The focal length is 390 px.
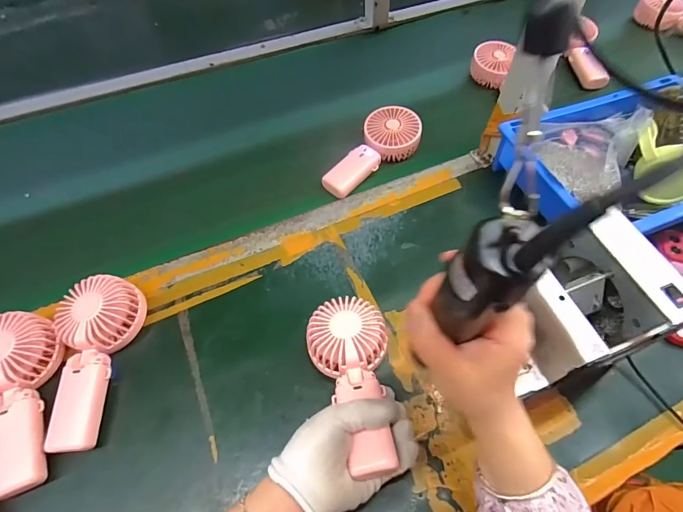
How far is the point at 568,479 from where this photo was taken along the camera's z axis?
0.305 meters

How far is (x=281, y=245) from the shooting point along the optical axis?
528 mm

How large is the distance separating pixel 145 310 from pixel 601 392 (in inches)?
20.57

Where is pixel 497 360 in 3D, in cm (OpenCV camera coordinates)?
(9.9, 6.7, 24.4)

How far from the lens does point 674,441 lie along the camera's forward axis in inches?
15.11

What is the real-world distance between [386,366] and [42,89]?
30.22 inches

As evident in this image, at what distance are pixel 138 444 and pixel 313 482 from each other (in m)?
0.207

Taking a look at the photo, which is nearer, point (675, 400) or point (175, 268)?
point (675, 400)

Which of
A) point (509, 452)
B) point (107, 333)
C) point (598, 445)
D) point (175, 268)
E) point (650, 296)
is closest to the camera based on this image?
point (509, 452)

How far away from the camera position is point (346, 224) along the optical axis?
1.780ft

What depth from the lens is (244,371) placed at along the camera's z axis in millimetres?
438

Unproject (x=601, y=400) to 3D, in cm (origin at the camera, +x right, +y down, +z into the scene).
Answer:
(28.1, 15.6, 41.1)

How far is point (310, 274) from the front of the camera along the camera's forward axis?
505 millimetres

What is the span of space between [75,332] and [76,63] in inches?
22.52

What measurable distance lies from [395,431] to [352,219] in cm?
28.7

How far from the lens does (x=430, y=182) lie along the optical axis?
58.0cm

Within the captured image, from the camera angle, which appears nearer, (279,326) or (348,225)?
(279,326)

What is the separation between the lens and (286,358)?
0.439 metres

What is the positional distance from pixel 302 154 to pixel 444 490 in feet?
1.654

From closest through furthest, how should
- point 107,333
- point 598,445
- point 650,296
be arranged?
point 650,296 < point 598,445 < point 107,333

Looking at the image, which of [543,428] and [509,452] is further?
[543,428]

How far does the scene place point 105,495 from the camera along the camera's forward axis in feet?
1.249

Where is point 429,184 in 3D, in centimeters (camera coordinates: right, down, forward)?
(13.1, -10.7, 57.6)
